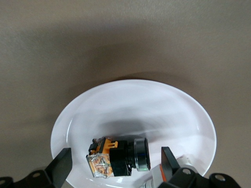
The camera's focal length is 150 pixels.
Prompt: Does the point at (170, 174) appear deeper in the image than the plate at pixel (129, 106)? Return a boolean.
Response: false

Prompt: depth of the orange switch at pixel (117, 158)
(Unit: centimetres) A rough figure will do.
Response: 16 cm

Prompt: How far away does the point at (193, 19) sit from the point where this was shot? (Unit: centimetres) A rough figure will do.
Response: 13 cm

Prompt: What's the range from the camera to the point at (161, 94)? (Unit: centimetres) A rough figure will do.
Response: 16 cm

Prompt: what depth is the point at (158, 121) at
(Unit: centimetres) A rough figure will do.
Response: 17 cm

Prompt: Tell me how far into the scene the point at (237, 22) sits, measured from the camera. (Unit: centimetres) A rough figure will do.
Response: 13 cm

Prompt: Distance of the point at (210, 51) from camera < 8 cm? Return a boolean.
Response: false

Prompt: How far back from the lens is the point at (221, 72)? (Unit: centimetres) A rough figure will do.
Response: 15 cm

